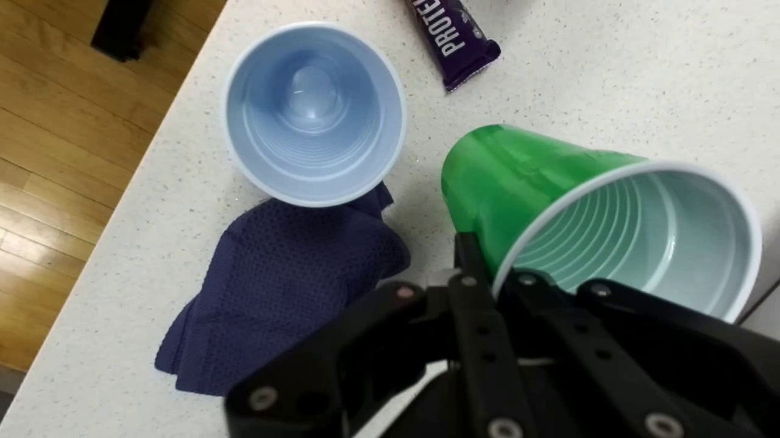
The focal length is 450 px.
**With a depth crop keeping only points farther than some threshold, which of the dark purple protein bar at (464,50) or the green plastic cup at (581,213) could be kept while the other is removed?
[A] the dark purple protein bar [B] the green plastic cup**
[A]

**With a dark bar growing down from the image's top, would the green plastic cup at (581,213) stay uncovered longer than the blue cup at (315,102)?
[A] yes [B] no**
[A]

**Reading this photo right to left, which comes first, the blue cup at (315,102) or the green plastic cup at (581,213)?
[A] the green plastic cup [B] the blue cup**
[A]

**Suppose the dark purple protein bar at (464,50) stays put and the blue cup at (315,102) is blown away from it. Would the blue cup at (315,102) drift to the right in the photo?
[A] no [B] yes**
[A]

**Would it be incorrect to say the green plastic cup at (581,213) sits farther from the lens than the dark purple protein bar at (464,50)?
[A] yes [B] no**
[A]

